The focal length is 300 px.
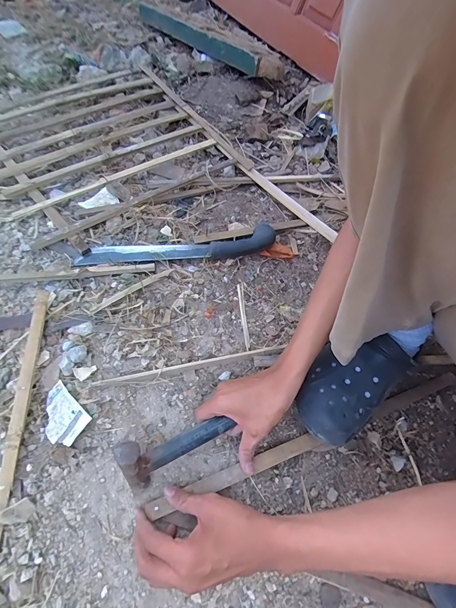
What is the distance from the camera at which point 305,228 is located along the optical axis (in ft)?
2.152

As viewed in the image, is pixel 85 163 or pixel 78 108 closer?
pixel 85 163

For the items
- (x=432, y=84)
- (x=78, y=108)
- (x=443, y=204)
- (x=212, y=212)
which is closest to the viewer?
(x=432, y=84)

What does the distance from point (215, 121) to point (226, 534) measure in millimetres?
927

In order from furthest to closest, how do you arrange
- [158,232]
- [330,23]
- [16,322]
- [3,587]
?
[330,23]
[158,232]
[16,322]
[3,587]

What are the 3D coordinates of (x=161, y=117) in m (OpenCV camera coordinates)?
(-0.177, -0.496, 0.786)

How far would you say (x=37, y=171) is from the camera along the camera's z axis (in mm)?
644

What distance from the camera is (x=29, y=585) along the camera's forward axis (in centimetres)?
32.4

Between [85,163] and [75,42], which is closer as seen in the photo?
[85,163]

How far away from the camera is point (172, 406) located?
44.9 cm

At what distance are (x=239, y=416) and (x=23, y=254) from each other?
0.488 m

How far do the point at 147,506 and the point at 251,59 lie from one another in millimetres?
1115

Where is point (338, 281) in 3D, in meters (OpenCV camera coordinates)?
(0.153, -0.032, 0.410)

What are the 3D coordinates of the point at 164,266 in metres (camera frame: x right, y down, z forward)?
(-0.121, -0.072, 0.564)

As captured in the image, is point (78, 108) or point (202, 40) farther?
point (202, 40)

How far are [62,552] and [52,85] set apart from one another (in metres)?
0.977

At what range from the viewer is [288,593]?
1.169 feet

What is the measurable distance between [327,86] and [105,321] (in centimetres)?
80.8

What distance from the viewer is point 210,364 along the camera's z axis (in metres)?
0.476

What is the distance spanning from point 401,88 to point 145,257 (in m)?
0.497

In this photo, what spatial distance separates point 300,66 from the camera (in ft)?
3.439

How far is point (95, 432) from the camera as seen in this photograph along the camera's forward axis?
0.414 meters

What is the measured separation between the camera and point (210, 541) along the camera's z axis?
1.024 feet
